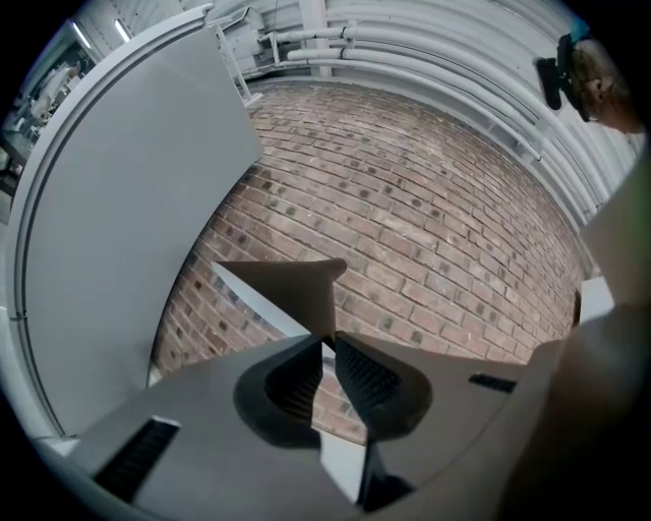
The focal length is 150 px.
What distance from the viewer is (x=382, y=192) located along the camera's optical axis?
0.500m

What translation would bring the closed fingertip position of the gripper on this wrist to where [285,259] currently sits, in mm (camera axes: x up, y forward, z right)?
(52, 355, -134)

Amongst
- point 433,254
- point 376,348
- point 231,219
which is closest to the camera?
point 376,348

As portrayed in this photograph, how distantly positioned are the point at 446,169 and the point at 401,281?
0.555m

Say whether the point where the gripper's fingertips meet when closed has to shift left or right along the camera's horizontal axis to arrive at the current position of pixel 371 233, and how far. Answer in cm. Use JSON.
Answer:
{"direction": "right", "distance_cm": 13.5}

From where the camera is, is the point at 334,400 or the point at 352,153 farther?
the point at 352,153

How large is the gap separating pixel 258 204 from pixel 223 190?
5.34 inches

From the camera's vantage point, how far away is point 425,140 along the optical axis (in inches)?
22.02

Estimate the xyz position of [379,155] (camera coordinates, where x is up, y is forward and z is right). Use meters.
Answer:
(0.433, 0.545, 0.222)

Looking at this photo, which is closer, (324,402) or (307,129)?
(324,402)

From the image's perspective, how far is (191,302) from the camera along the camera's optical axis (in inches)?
17.60

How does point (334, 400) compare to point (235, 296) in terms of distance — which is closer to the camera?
point (334, 400)

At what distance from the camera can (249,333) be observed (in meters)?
0.414

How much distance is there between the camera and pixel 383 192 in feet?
1.638

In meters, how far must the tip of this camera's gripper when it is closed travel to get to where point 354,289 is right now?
0.329

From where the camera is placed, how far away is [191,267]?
48.3 centimetres

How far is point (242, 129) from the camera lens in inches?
14.78

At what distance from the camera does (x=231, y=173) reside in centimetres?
44.0

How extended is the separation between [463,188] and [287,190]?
0.722 meters

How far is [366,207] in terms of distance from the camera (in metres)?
0.490

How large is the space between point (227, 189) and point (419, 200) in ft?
2.246

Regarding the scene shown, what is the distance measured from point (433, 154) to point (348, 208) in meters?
0.523

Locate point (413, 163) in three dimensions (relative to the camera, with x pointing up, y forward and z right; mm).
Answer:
(400, 525, 362)

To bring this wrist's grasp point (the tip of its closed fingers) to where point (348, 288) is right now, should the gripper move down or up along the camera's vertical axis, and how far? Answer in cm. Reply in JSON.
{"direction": "down", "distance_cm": 2.9}

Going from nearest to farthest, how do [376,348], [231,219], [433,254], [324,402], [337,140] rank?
[376,348] → [324,402] → [433,254] → [231,219] → [337,140]

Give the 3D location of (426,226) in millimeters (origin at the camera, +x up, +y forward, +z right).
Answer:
(112, 457, 338)

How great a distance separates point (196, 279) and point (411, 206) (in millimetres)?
818
